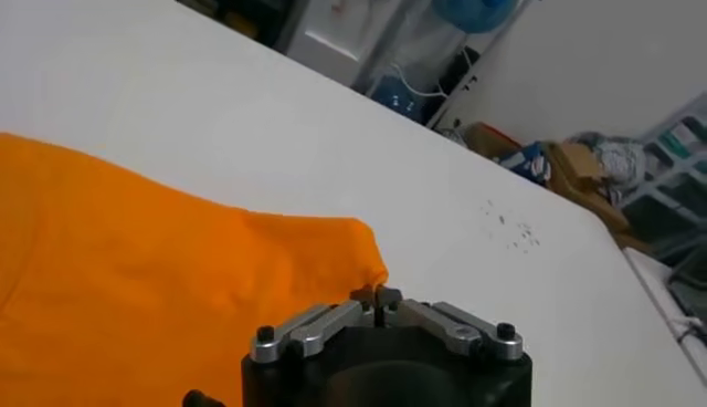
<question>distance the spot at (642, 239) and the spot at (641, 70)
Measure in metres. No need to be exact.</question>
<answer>Around 0.9 m</answer>
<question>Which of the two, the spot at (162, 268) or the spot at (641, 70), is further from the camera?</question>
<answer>The spot at (641, 70)</answer>
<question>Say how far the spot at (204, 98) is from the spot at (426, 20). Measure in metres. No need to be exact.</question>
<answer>Around 1.6 m</answer>
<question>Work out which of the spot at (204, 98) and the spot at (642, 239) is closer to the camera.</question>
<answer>The spot at (204, 98)</answer>
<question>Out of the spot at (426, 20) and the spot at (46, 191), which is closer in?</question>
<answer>The spot at (46, 191)</answer>
